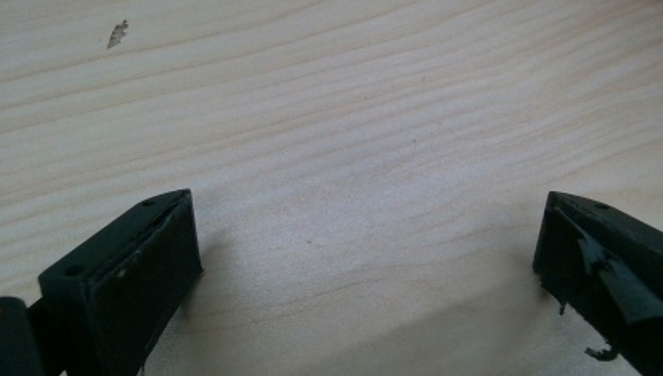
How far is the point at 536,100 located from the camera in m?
0.129

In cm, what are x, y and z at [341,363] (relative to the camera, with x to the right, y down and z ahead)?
(0.3, 4.7, 9.4)

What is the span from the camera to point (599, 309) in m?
0.070

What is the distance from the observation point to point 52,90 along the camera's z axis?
132 mm

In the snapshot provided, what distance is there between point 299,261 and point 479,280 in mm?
54

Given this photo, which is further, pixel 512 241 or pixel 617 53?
pixel 617 53

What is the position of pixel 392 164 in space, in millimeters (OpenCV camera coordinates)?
(21, -8, 118)

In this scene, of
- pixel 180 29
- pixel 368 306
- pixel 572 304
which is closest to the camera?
pixel 572 304

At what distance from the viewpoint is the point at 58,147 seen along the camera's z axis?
12.1cm

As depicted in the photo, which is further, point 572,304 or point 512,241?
point 512,241

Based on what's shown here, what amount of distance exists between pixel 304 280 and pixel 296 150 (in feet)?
0.144

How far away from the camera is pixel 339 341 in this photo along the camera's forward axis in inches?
3.78

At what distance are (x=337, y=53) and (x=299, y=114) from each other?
0.033 metres

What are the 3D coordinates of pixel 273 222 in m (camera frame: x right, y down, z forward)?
(-0.018, 0.011, 0.110)

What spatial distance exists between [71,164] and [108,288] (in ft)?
0.269

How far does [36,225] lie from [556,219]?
148 millimetres

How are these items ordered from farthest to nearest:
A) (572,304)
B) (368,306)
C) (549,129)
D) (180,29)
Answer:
1. (180,29)
2. (549,129)
3. (368,306)
4. (572,304)

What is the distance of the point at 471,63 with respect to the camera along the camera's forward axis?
136mm

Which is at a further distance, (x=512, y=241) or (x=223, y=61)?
(x=223, y=61)

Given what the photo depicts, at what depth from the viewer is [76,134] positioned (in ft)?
0.405

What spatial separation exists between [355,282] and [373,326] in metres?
0.013

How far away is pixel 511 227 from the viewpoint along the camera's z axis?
0.109 meters

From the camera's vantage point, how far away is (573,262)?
0.249 feet
